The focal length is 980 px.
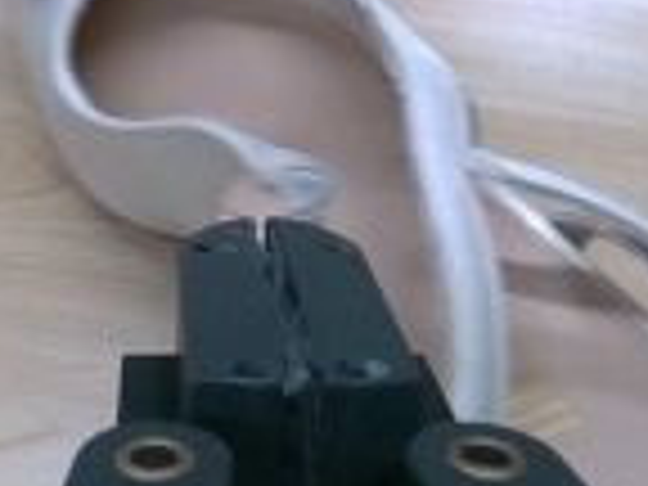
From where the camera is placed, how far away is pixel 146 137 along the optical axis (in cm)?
19.3

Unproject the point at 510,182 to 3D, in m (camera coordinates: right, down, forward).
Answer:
(0.032, -0.011, 0.180)

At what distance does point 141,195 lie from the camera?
210 mm

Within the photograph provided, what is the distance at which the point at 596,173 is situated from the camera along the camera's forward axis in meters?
0.24

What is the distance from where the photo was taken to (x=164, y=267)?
22.5cm

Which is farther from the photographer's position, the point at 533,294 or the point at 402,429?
the point at 533,294

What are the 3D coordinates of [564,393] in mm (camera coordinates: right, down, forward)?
(39, 25, 168)

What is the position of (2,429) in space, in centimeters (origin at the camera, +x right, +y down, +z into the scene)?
(-7.0, 4.1, 20.4)

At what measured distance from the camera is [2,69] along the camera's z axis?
0.837 ft

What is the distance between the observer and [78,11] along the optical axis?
216 mm

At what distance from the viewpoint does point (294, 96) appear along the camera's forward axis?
0.22 m

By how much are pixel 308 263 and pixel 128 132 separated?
0.316ft

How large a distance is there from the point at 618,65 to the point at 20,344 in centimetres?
16.1

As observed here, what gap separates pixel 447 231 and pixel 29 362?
101mm

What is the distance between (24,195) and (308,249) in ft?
0.46

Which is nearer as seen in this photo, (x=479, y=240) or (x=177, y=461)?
(x=177, y=461)

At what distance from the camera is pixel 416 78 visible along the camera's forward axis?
0.19 m

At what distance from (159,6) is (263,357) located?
160mm

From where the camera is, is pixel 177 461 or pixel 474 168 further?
pixel 474 168

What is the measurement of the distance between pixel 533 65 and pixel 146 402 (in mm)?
188

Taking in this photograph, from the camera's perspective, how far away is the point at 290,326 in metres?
0.10
